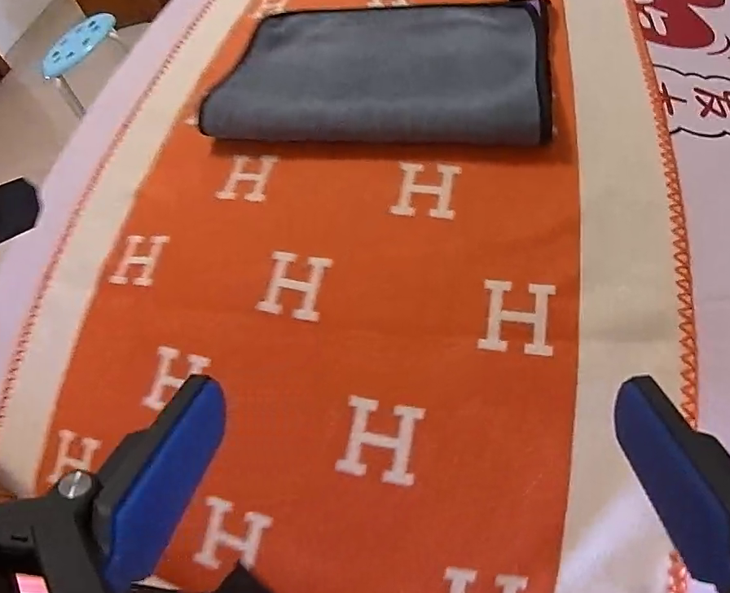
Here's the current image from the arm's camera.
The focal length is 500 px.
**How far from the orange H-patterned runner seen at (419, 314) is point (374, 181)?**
Approximately 11.5 cm.

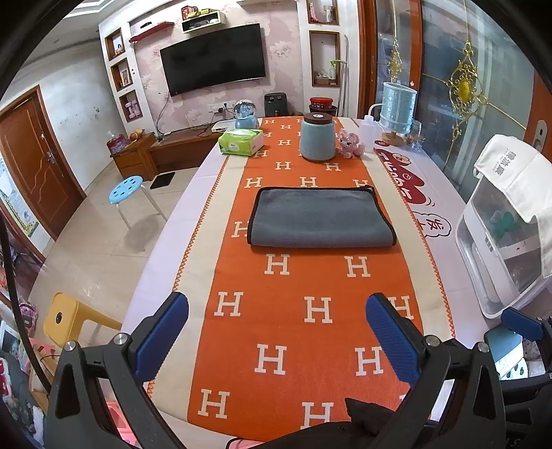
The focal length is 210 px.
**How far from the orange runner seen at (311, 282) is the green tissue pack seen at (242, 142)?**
Approximately 52.6 cm.

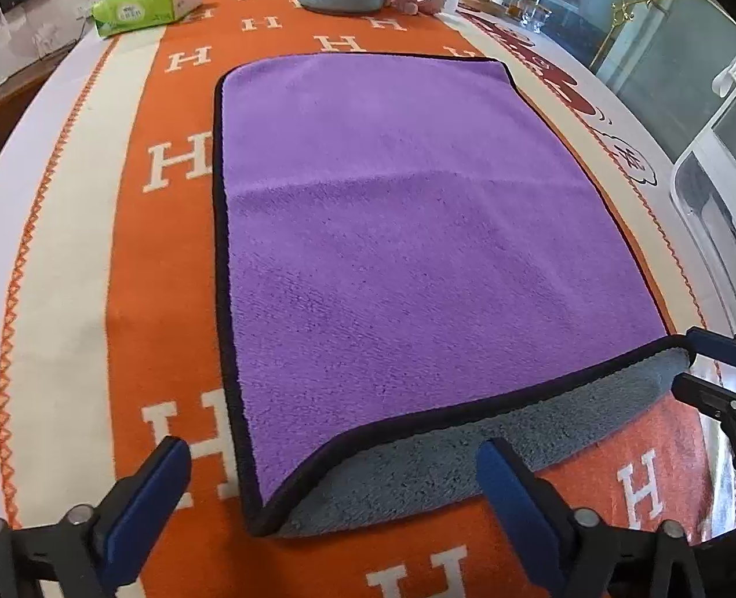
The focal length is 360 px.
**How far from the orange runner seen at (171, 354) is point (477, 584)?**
Approximately 17.6 cm.

